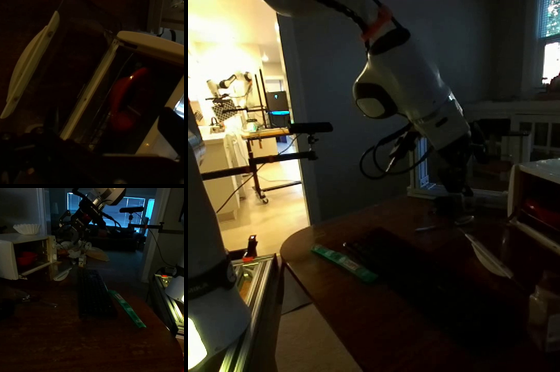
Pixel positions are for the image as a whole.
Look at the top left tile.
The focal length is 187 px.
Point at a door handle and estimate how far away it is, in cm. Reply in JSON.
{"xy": [27, 68], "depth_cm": 30.1}
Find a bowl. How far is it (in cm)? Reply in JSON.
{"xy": [119, 93], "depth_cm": 35.7}
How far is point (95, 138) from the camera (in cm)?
50.4
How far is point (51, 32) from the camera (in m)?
0.306
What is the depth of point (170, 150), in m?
0.388
